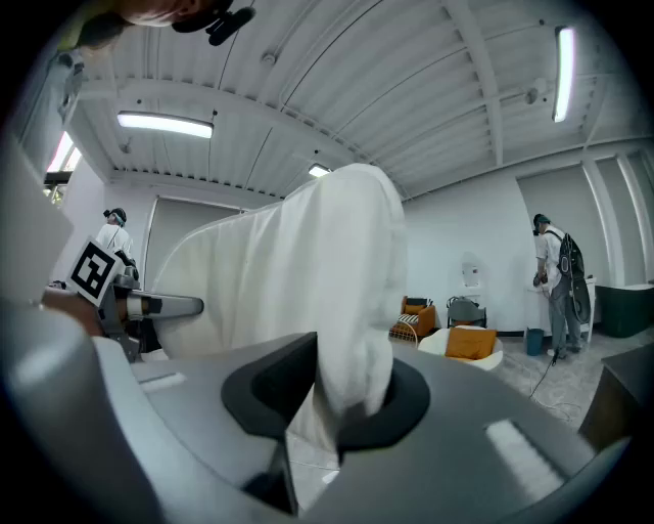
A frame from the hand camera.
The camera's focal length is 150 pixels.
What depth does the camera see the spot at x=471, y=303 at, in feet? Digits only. 4.5
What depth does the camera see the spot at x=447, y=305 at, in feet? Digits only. 5.8
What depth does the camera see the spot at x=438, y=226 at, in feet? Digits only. 8.2
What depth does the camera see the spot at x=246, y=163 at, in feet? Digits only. 6.7
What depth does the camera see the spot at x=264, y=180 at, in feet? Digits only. 8.4
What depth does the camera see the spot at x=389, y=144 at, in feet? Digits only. 5.9
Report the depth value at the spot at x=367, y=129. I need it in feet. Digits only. 5.2
